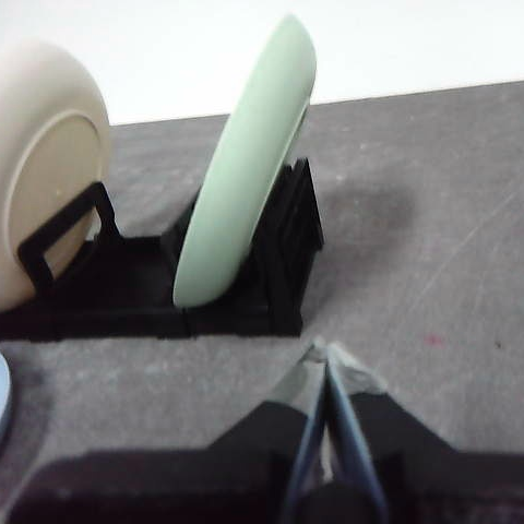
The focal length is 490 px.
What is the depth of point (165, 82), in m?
0.768
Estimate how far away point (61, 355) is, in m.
0.344
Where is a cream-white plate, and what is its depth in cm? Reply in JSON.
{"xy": [35, 153], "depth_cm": 30.5}
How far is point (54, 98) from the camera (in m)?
0.311
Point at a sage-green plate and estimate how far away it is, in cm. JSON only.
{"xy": [248, 168], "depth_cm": 23.6}
